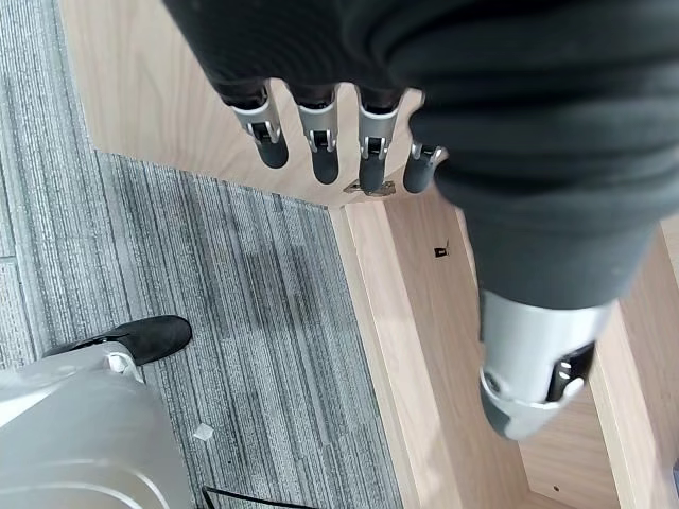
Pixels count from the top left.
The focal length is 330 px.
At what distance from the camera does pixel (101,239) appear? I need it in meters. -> 0.506m
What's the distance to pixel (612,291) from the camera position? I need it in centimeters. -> 6.3cm
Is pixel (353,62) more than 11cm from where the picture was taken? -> no
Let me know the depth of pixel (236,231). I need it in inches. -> 24.3in
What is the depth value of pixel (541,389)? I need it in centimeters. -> 8.0cm
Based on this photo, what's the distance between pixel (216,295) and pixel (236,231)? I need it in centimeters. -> 12.4cm
